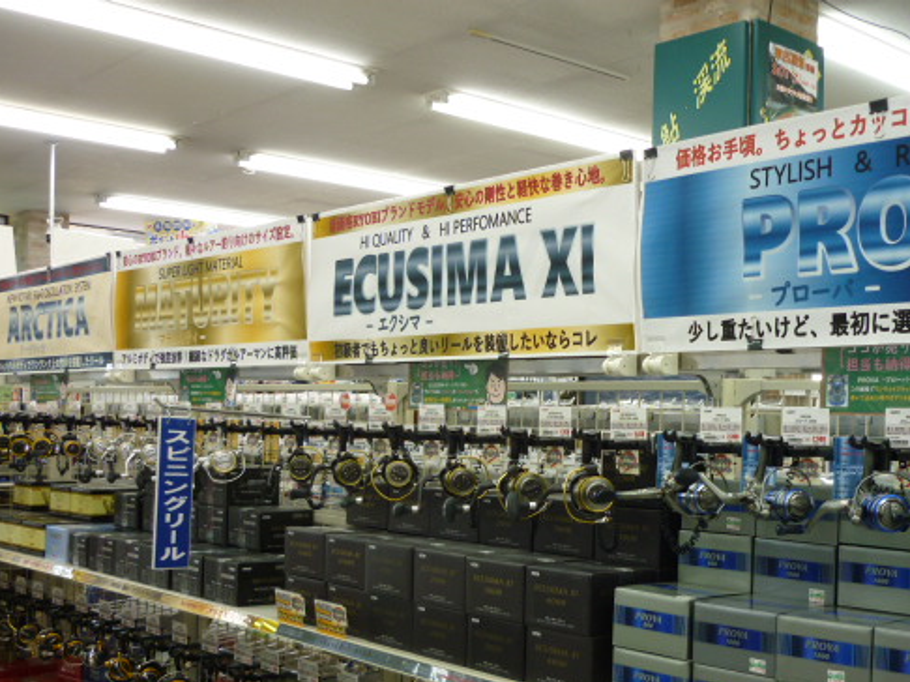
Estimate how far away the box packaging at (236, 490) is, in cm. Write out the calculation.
Endpoints: (195, 488), (278, 485)
Actual span ≈ 20.7 cm
Apparent span = √((278 − 195)² + (488 − 485)²) = 83 px
Focal length ≈ 1140 px
Distance = focal length × actual span / apparent span = 1140 × 20.7 / 83 = 284.3 cm
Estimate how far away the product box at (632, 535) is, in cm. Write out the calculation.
Endpoints: (595, 539), (678, 539)
Actual span ≈ 14.2 cm
Apparent span = 678 − 595 = 83 px
Distance = focal length × actual span / apparent span = 1140 × 14.2 / 83 = 195.0 cm
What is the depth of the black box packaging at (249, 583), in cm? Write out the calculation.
Endpoints: (202, 579), (284, 581)
Actual span ≈ 18.0 cm
Apparent span = √((284 − 202)² + (581 − 579)²) = 82 px
Distance = focal length × actual span / apparent span = 1140 × 18.0 / 82 = 250.2 cm
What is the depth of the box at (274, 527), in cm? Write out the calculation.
Endpoints: (228, 524), (312, 524)
Actual span ≈ 20.3 cm
Apparent span = 312 − 228 = 84 px
Distance = focal length × actual span / apparent span = 1140 × 20.3 / 84 = 275.5 cm
